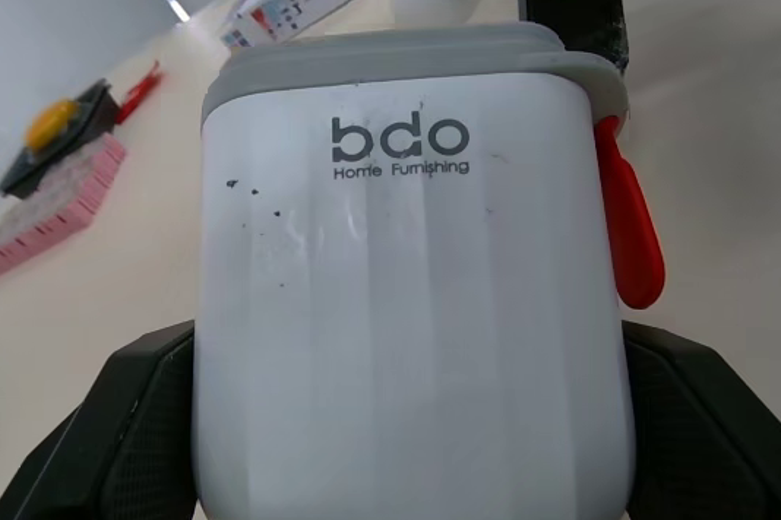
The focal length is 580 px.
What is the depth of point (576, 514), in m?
0.070
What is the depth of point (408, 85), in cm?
8.3
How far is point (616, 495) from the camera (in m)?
0.071
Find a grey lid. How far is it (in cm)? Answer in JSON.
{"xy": [521, 47], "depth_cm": 8.6}
